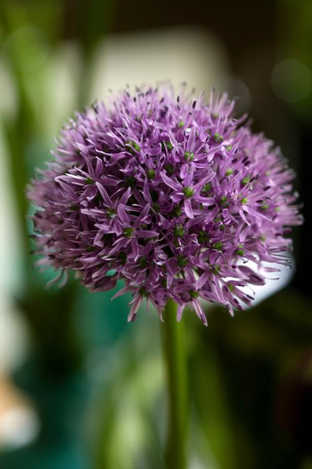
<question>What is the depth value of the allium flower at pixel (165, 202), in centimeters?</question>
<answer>The allium flower at pixel (165, 202) lies at roughly 28.3 centimeters from the camera.</answer>
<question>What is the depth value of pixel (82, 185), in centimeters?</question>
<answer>Pixel (82, 185) lies at roughly 28.7 centimeters from the camera.</answer>
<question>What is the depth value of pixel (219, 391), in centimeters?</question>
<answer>Pixel (219, 391) lies at roughly 42.3 centimeters from the camera.</answer>
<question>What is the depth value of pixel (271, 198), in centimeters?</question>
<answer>Pixel (271, 198) lies at roughly 29.6 centimeters from the camera.</answer>
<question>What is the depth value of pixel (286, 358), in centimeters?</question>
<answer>Pixel (286, 358) lies at roughly 40.8 centimeters from the camera.</answer>
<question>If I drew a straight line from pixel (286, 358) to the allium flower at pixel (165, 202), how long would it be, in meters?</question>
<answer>Going straight from pixel (286, 358) to the allium flower at pixel (165, 202) covers 0.158 meters.</answer>
